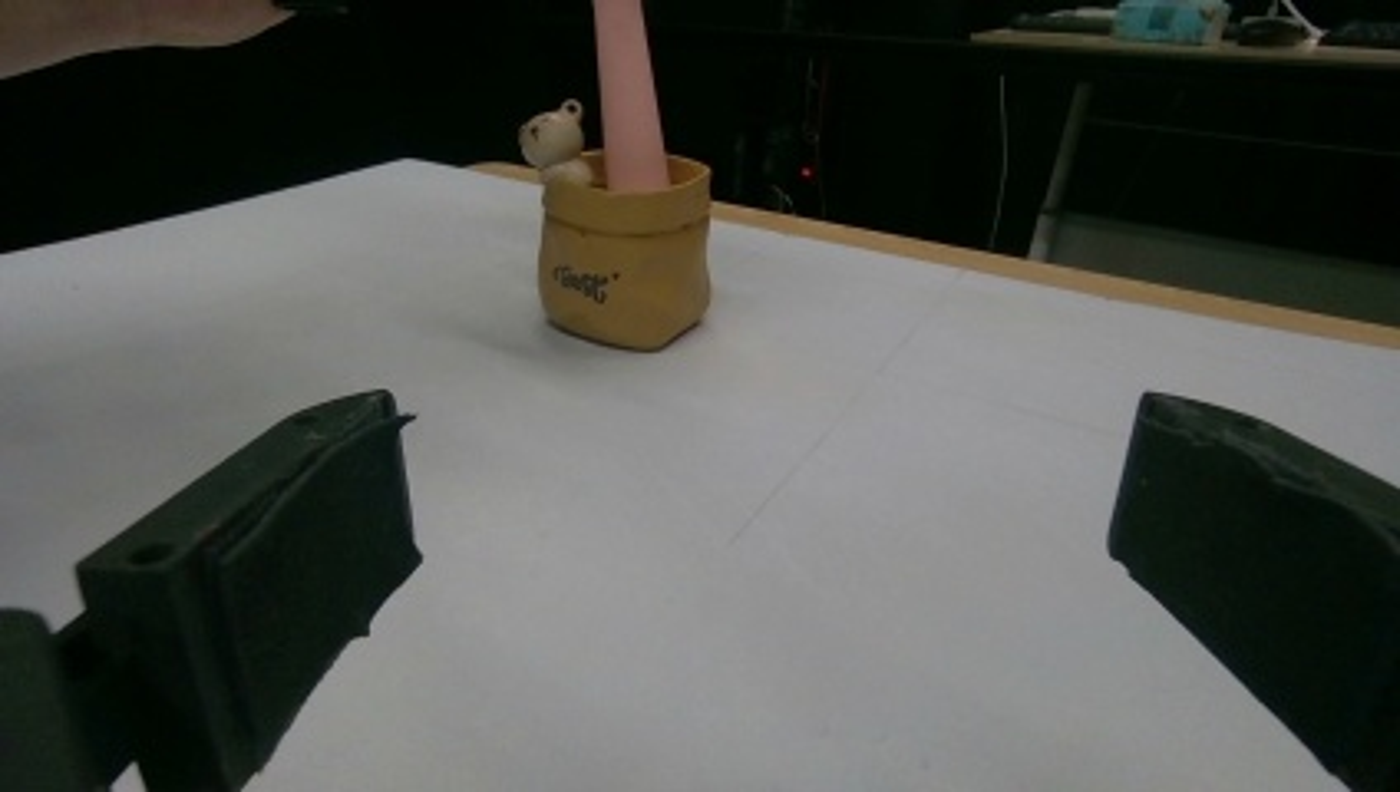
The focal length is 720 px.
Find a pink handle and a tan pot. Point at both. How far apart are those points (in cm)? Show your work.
Pink handle: at (635, 146), depth ≈ 32.5 cm
Tan pot: at (625, 272), depth ≈ 31.9 cm
Gap in the image plane ≈ 5.8 cm
Depth gap = 32.5 - 31.9 = 0.6 cm
Total distance = sqrt(gap in the image plane^2 + depth gap^2) = sqrt(5.8^2 + 0.6^2) = 5.8 cm
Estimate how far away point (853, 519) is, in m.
0.238
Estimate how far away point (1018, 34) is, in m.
1.210
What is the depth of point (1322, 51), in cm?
98.4
